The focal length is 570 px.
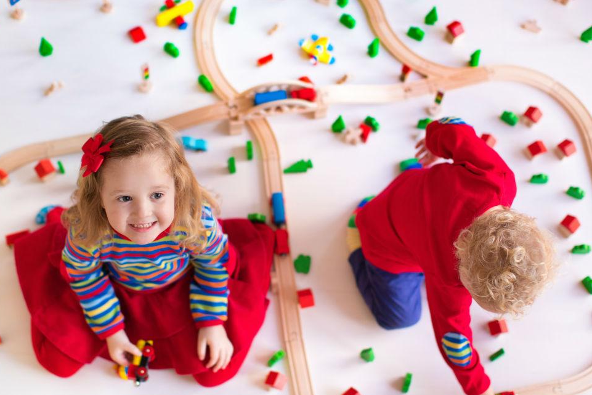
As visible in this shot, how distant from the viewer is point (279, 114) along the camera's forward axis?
1.35 m

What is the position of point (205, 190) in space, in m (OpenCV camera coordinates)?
(-0.16, -0.01, 1.03)

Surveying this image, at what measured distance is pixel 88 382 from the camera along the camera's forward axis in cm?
113

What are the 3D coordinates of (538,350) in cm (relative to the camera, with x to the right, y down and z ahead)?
(52, 33, 122)

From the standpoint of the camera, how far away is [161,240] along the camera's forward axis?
953 mm

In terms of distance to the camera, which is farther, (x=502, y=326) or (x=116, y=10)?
(x=116, y=10)

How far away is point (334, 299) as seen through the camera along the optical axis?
123cm

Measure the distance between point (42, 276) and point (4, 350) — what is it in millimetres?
172

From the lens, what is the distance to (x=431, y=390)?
1174 mm

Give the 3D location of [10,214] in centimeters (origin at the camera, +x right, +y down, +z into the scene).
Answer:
(-63, 4, 124)

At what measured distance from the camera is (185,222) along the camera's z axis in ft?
3.01

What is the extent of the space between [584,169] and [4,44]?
144cm

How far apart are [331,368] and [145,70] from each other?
31.0 inches

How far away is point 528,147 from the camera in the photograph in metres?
1.36

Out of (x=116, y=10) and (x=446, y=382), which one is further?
(x=116, y=10)

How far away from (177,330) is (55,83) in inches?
26.2

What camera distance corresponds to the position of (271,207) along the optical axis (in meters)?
1.28

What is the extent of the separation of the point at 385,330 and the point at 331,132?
0.47 m

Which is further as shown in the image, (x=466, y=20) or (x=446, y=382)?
(x=466, y=20)

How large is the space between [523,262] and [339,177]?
60 cm

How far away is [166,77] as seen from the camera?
1.39 meters
